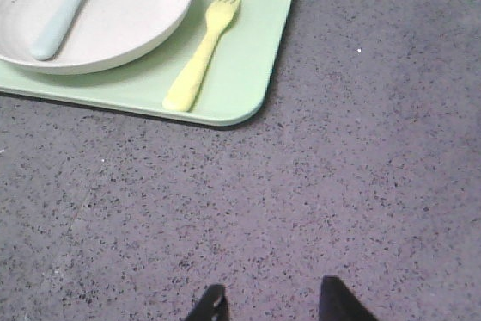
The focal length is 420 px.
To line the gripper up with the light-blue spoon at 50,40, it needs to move 193 millimeters to the left.
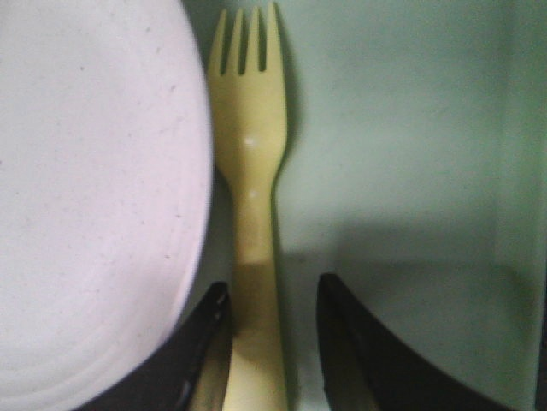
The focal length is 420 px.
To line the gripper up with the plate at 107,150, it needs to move 58 millimeters to the left.
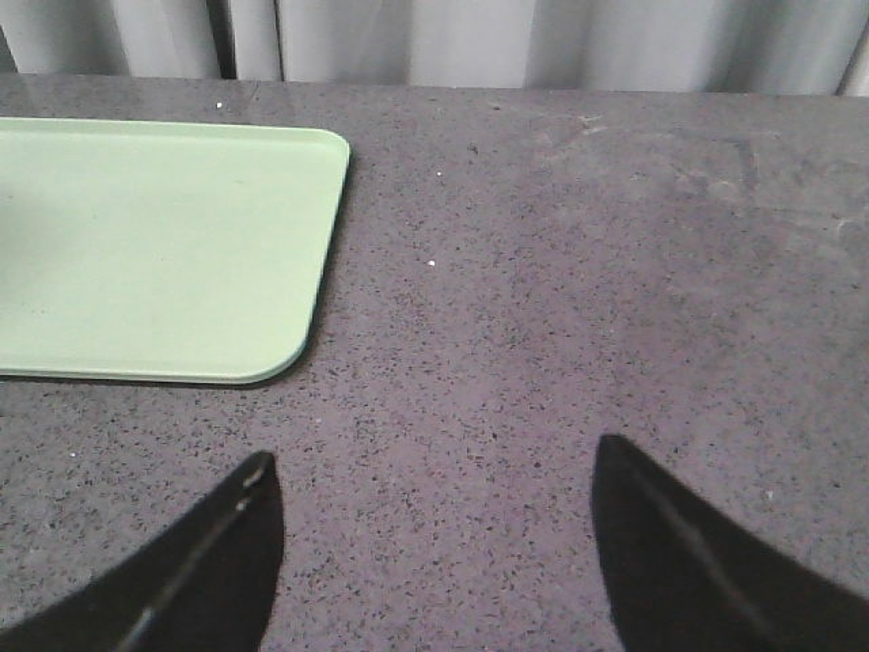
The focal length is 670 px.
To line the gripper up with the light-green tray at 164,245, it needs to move 186 millimeters to the left.
